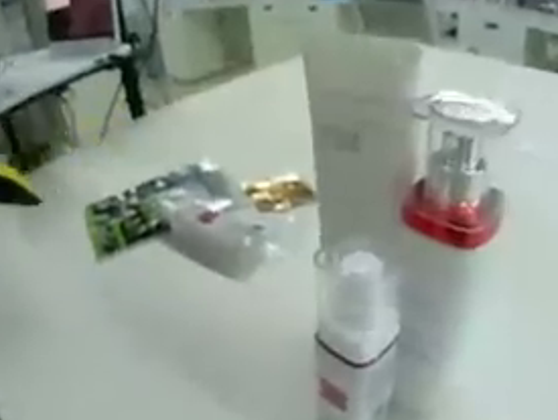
How far back from the lens is the point at [362, 11]? In cm, please. Number only. -> 197.9
Depth to the point at [19, 65], please. In cm, please. Number only. -> 81.2
Let me check the distance from the point at [362, 11] to the point at [19, 65]. In cm, please. Number only. -> 166.7
